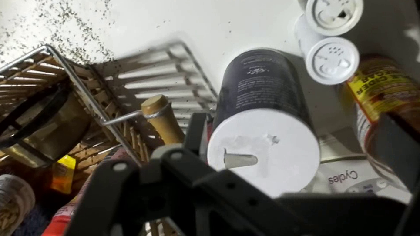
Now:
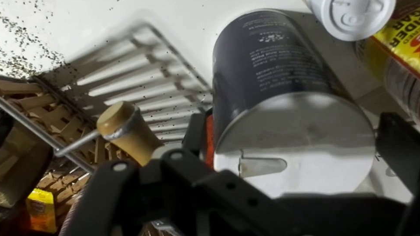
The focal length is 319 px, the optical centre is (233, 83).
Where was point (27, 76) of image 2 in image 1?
[82, 64]
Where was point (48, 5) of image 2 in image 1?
[112, 16]
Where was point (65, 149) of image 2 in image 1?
[111, 121]
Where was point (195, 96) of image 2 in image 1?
[206, 104]
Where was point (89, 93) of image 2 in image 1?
[125, 85]
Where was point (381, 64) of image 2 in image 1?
[348, 105]
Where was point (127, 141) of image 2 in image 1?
[159, 122]
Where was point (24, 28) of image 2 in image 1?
[90, 28]
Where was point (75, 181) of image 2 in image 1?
[96, 154]
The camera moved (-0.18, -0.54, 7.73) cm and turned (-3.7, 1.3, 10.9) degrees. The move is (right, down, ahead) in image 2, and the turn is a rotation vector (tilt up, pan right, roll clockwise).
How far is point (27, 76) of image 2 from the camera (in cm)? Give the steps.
Match in image 1: (82, 64)
Lens distortion: small
Corrected for the turn = (82, 64) rotated by (3.7, -1.3, -10.9) degrees = (70, 73)
Shift in x = 70 - 27 = 43 px
Pixels from centre = 70 - 233 = -163 px
Depth = (focal length * move right - pixels from centre * move ahead) / shift = (319 * (-0.18) - (-163) * 7.73) / 43 = (-57.42 - (-1259.99)) / 43 = 1202.57 / 43 = 28.0 cm
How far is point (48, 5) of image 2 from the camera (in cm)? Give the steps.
Match in image 1: (112, 16)
Lens distortion: small
Corrected for the turn = (112, 16) rotated by (3.7, -1.3, -10.9) degrees = (89, 19)
Shift in x = 89 - 48 = 41 px
Pixels from centre = 89 - 233 = -144 px
Depth = (focal length * move right - pixels from centre * move ahead) / shift = (319 * (-0.18) - (-144) * 7.73) / 41 = (-57.42 - (-1113.12)) / 41 = 1055.7 / 41 = 25.7 cm
